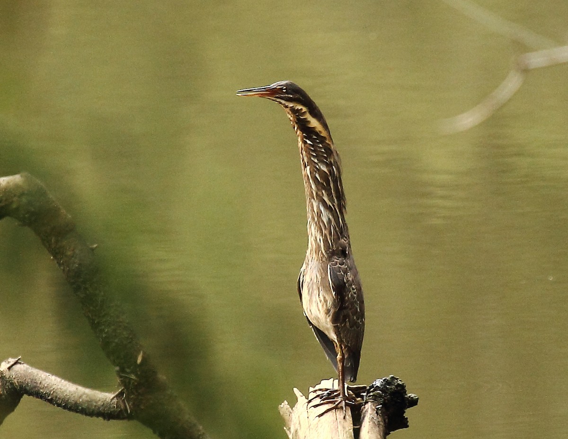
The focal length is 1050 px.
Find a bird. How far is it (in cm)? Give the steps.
Position in the image: (325, 240)
Edge pixels: (293, 83), (352, 404)
Size in pixels = √((352 − 293)² + (404 − 83)²) = 326 px
Real size ≈ 55.0 cm
Distance from the camera = focal length × real size ÷ size in pixels = 1050 × 55.0 ÷ 326 = 177.1 cm
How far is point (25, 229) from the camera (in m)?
0.96
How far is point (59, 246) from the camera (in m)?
0.95
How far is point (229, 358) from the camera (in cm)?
102.4
